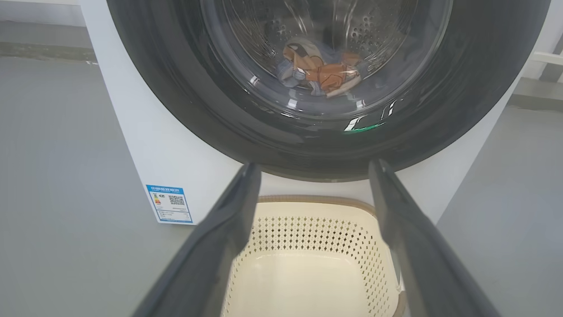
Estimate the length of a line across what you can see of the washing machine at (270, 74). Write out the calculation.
Real size: about 53.1 cm
Endpoints: (102, 74), (519, 74)
Apparent size = 519 - 102 = 417 px
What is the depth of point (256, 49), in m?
0.38
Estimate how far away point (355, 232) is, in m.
0.49
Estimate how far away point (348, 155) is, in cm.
39.4
